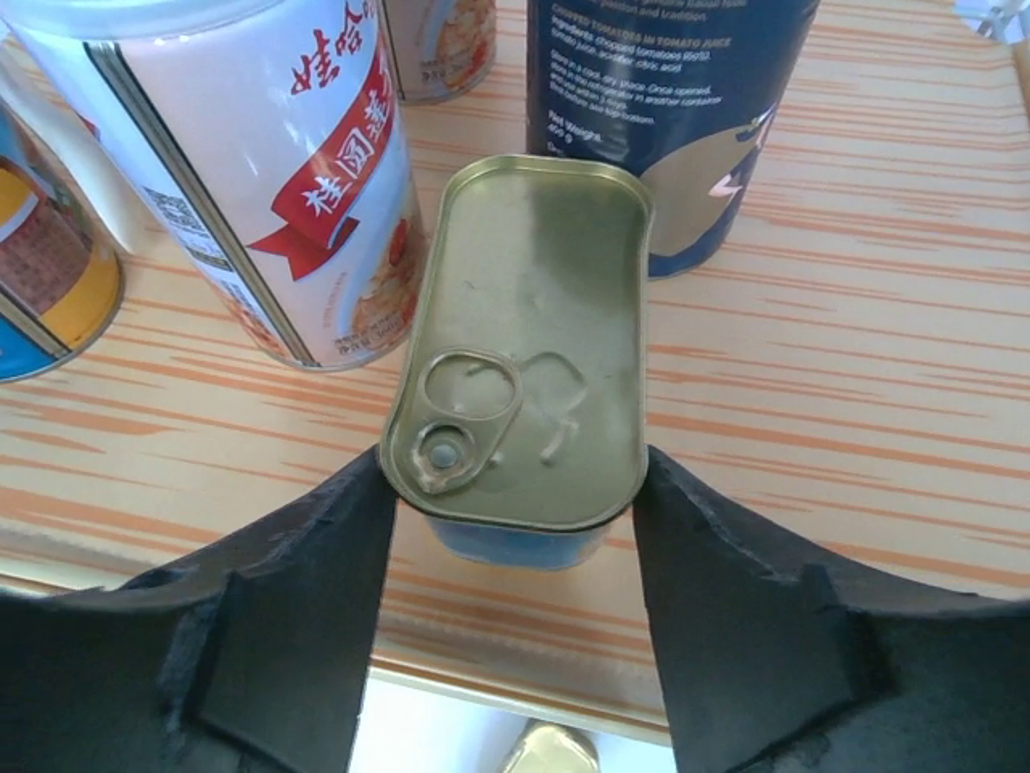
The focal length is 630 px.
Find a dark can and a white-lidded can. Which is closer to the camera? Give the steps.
Dark can: pixel (663, 89), depth ~ 14.5 cm
White-lidded can: pixel (248, 116), depth ~ 11.2 cm
Compare the depths: 11.2 < 14.5
Answer: white-lidded can
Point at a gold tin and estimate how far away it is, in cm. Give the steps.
Location: (512, 435)
Edge pixels: (409, 351), (642, 371)
Size in the image = sqrt((642 - 409)**2 + (371 - 351)**2) = 234 px
Physical size ~ 4.8 cm
Depth = focal length * physical size / size in the image = 630 * 4.8 / 234 = 12.9 cm
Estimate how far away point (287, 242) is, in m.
0.14
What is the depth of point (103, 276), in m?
0.20
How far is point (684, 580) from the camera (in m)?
0.10
